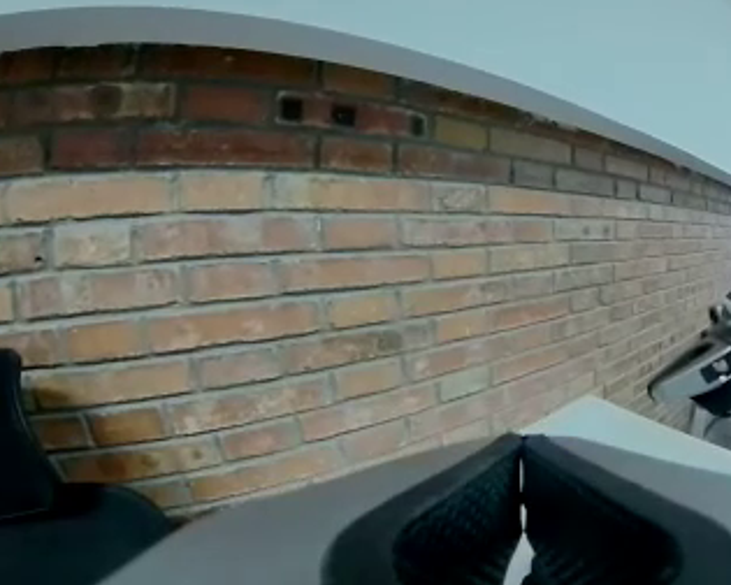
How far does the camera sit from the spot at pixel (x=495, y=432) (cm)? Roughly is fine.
70
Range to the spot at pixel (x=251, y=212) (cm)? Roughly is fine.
50
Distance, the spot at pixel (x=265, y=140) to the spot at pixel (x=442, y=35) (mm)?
273
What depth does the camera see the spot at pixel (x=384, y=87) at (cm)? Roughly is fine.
51
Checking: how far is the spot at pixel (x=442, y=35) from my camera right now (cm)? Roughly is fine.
38
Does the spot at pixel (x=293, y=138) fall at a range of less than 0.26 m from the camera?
No
